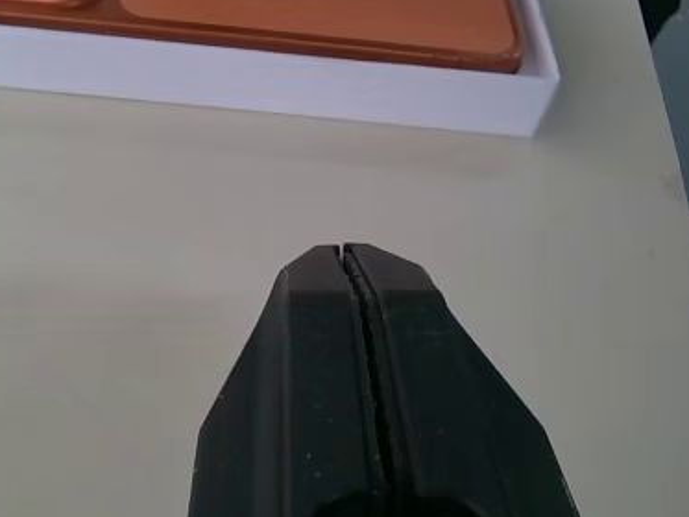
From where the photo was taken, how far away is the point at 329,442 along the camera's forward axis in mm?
61

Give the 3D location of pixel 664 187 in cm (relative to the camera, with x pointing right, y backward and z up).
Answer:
(9.3, -22.0, 2.1)

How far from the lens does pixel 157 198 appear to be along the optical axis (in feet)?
0.61

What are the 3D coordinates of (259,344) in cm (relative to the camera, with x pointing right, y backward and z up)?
(-0.9, -7.4, -0.9)

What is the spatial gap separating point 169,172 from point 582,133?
127 mm

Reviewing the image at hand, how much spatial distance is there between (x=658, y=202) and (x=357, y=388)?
6.96 inches

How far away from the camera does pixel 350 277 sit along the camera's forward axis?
8.4cm

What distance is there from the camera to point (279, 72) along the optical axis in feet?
0.64

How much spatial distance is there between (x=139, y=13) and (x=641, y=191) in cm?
15.1

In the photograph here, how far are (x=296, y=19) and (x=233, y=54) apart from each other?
0.02 m

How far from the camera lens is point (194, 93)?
0.668 feet

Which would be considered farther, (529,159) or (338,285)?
(529,159)

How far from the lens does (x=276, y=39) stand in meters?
0.19

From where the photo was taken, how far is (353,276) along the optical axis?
3.32 inches

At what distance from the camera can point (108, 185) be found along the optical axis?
187mm

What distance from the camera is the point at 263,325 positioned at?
3.03 inches

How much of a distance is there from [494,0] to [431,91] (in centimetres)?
3.8

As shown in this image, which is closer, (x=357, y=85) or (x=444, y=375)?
(x=444, y=375)

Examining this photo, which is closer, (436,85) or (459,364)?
(459,364)

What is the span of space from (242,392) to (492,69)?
0.16 m

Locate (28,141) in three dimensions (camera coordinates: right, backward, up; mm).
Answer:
(-87, -191, 32)
